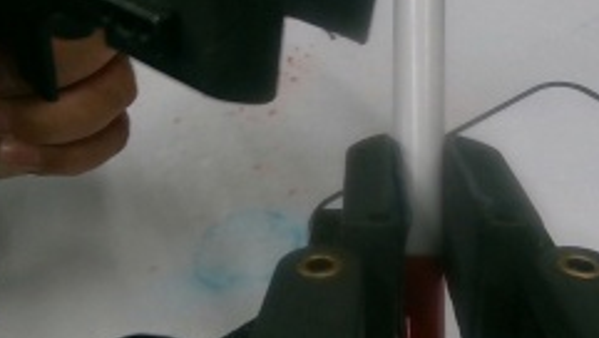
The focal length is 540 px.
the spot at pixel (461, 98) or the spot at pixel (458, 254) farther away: the spot at pixel (461, 98)
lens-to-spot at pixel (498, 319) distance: 0.070 meters
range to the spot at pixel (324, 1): 0.164 meters
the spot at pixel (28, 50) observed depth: 0.144 meters
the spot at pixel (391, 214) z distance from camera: 0.073 meters
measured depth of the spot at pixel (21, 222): 0.293 meters
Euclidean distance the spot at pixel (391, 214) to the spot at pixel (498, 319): 0.020 meters
